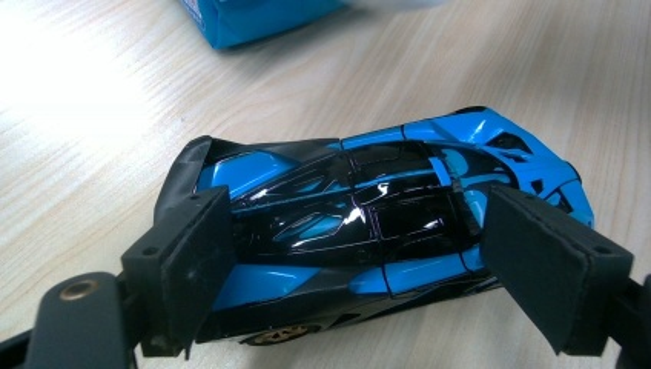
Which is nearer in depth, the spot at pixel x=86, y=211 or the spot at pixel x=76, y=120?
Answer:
spot at pixel x=86, y=211
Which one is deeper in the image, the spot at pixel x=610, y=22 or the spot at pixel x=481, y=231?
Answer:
spot at pixel x=610, y=22
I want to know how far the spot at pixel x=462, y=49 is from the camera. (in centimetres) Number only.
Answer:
20.2
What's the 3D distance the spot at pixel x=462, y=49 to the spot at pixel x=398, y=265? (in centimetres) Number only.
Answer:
15.8
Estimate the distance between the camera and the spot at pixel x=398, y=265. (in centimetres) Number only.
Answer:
10.2
